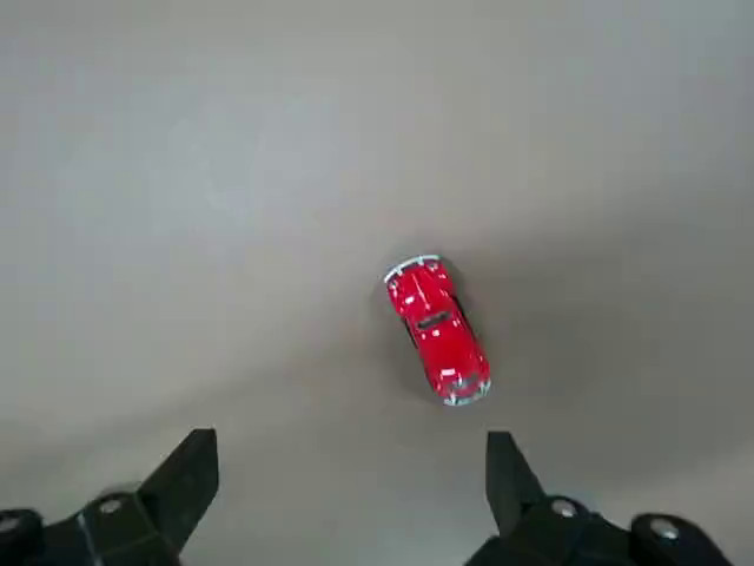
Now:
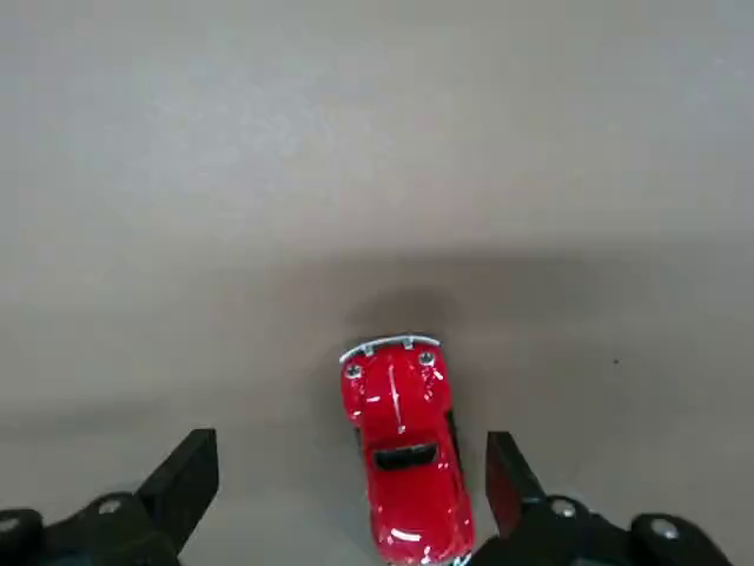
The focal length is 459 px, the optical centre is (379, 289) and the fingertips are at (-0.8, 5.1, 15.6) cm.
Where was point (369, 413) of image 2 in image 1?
[408, 306]
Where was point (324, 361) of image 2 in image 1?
[375, 287]
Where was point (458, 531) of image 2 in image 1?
[477, 363]
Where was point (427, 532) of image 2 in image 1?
[458, 366]
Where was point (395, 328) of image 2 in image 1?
[411, 253]
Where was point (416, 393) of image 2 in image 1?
[431, 286]
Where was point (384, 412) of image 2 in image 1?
[417, 302]
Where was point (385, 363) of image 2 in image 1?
[410, 275]
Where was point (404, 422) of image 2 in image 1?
[429, 303]
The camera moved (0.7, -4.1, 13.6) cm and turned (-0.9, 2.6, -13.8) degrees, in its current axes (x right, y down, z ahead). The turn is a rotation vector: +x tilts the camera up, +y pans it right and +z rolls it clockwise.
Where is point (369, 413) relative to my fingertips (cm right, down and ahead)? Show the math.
In image 1: (408, 306)
Lens distortion: small
Corrected for the turn = (408, 306) rotated by (0.9, -2.6, 13.8) degrees = (383, 303)
Disparity in y = 303 − 413 = -110 px
Pixels from centre = 303 − 289 = 14 px
Depth = (focal length × move down − pixels from centre × move ahead) ÷ disparity = (459 × (-4.1) − 14 × 13.6) ÷ (-110) = (-1881.9 − 190.4) ÷ (-110) = -2072.3 ÷ (-110) = 18.8 cm
Right of the camera = (x − centre x) × depth ÷ focal length = (369 − 379) × 18.8 ÷ 459 = -0.4 cm
Down from the camera = (y − centre y) × depth ÷ focal length = (413 − 289) × 18.8 ÷ 459 = 5.1 cm
From the fingertips = (right, down, depth) − fingertips = (-0.4, 5.1, 18.8) − (-0.8, 5.1, 15.6) = (0.4, 0.0, 3.2) cm
Between the fingers? no
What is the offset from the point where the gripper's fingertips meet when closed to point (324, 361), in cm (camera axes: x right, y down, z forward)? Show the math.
In image 1: (375, 287)
Lens distortion: small
Corrected for the turn = (375, 287) rotated by (0.9, -2.6, 13.8) degrees = (356, 276)
Disparity in y = 276 − 361 = -85 px
Pixels from centre = 276 − 289 = -13 px
Depth = (focal length × move down − pixels from centre × move ahead) ÷ disparity = (459 × (-4.1) − (-13) × 13.6) ÷ (-85) = (-1881.9 − (-176.8)) ÷ (-85) = -1705.1 ÷ (-85) = 20.1 cm
Right of the camera = (x − centre x) × depth ÷ focal length = (324 − 379) × 20.1 ÷ 459 = -2.4 cm
Down from the camera = (y − centre y) × depth ÷ focal length = (361 − 289) × 20.1 ÷ 459 = 3.2 cm
From the fingertips = (right, down, depth) − fingertips = (-2.4, 3.2, 20.1) − (-0.8, 5.1, 15.6) = (-1.6, -1.9, 4.5) cm
Between the fingers? no
